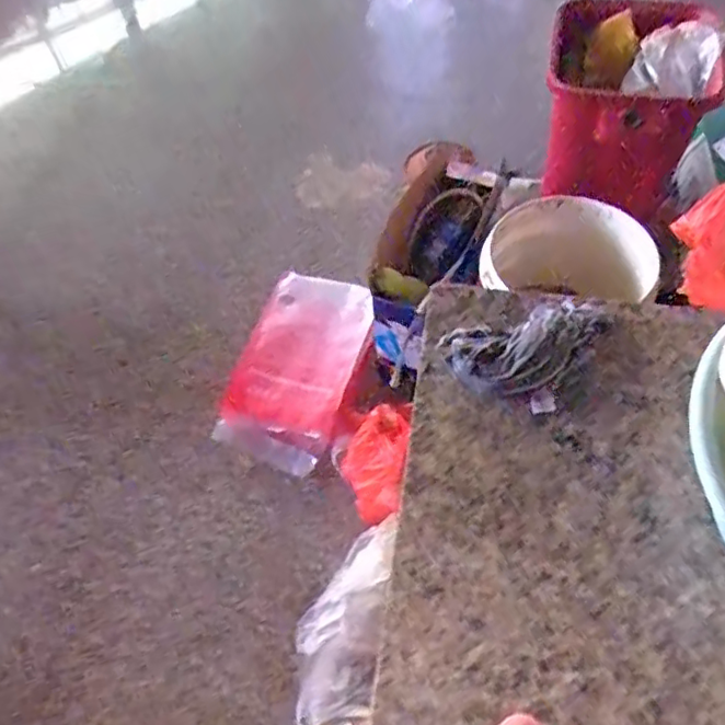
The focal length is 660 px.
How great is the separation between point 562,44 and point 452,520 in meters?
0.950

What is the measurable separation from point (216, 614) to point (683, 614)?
935 millimetres

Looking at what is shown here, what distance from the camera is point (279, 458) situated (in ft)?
4.386

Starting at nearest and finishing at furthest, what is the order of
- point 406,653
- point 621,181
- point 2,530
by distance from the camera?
point 406,653 < point 621,181 < point 2,530

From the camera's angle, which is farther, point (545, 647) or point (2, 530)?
point (2, 530)

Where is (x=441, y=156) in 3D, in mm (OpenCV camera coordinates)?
(189, -490, 1574)

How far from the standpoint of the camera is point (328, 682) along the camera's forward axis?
102.4cm

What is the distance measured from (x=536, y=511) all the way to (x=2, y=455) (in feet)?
3.989

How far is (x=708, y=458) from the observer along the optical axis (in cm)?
42.3

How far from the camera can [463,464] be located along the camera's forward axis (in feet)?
1.738

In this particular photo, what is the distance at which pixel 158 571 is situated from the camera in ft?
4.089

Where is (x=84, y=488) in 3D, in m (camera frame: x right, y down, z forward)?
(-0.553, 0.252, 1.320)

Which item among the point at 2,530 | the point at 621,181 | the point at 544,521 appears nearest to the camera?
the point at 544,521

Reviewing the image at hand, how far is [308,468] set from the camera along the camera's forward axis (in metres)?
1.320

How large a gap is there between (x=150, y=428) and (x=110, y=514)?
0.618 feet

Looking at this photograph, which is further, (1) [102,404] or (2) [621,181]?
(1) [102,404]

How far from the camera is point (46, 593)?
120.1cm

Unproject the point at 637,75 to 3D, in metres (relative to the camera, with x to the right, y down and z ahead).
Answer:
(0.463, -0.483, 1.114)

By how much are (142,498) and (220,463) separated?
165 mm

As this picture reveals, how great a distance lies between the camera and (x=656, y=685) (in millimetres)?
432

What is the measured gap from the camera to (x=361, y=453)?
126.2 centimetres

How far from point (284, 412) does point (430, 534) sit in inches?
35.46

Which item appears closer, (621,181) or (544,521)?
(544,521)
